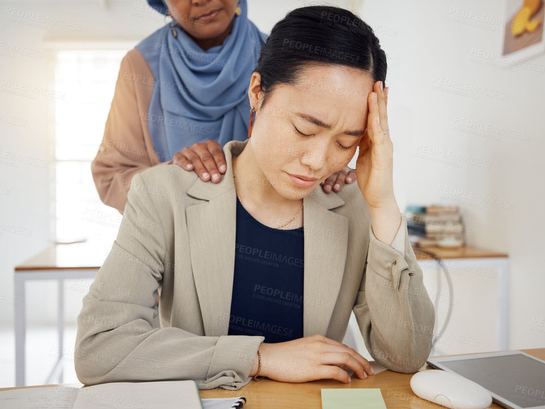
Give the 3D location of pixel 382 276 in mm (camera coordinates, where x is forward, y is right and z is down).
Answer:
(857, 247, 162)

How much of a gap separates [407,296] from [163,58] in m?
1.37

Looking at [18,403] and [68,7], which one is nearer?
[18,403]

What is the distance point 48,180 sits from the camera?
287cm

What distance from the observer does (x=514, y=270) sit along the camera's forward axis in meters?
1.63

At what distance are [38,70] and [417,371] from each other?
3028 millimetres

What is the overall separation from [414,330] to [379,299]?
11 centimetres

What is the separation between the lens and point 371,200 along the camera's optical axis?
931 mm

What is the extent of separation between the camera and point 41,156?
9.25 ft

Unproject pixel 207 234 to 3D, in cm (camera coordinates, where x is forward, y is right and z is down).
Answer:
(96, -16, 8)

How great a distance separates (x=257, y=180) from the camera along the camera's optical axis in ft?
3.51

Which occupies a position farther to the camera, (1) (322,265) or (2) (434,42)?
(2) (434,42)

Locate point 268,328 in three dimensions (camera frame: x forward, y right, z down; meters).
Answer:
(1.00, -0.01, 0.33)

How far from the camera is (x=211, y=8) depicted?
1550 millimetres

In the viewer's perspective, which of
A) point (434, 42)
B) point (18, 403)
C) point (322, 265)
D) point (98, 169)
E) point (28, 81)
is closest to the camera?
point (18, 403)

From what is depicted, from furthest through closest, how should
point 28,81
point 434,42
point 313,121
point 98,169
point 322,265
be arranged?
1. point 28,81
2. point 434,42
3. point 98,169
4. point 322,265
5. point 313,121

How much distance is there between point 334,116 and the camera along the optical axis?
81 cm

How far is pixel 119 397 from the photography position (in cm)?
60

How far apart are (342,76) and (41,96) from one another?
2710 mm

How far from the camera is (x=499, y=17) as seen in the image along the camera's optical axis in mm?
1676

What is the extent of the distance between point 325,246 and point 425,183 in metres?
1.59

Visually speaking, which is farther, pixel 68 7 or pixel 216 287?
pixel 68 7

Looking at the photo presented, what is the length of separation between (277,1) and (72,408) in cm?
184
